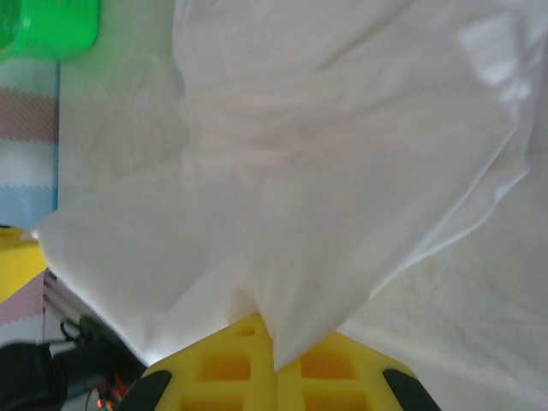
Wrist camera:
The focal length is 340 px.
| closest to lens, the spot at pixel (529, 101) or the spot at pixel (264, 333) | The spot at pixel (264, 333). |
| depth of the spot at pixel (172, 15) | 14.1 inches. |
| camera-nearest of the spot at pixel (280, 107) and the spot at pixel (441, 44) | The spot at pixel (441, 44). |
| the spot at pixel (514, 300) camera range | 6.5 inches. |
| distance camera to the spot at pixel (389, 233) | 7.6 inches. |
